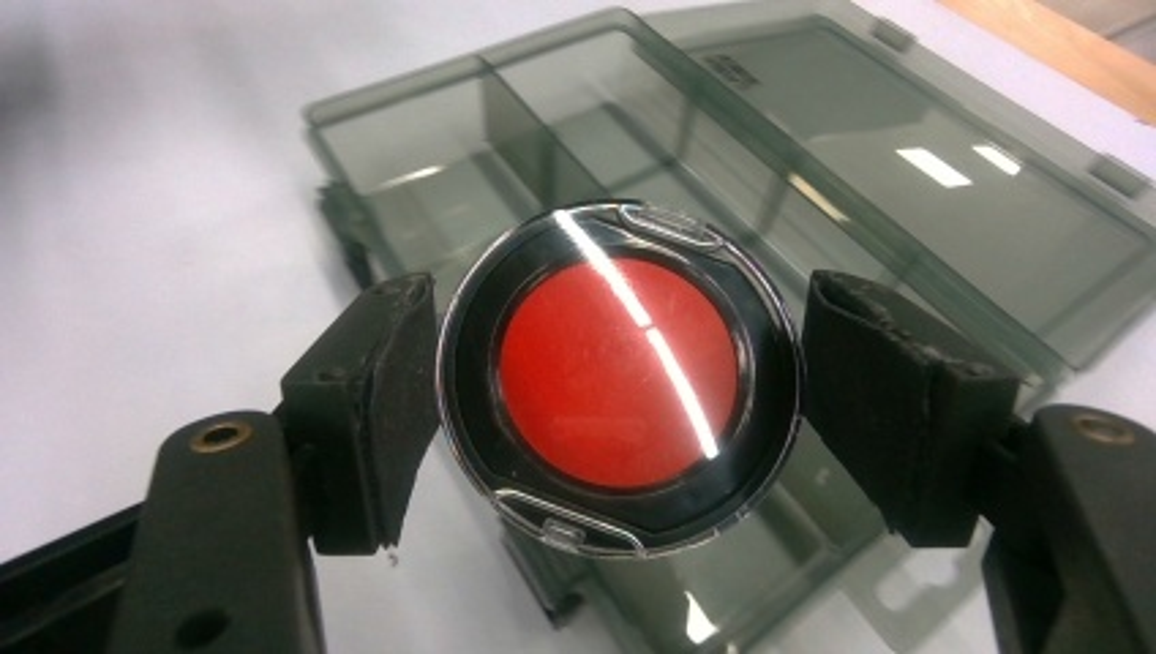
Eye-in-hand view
The true width of the round disc is 0.033 m.
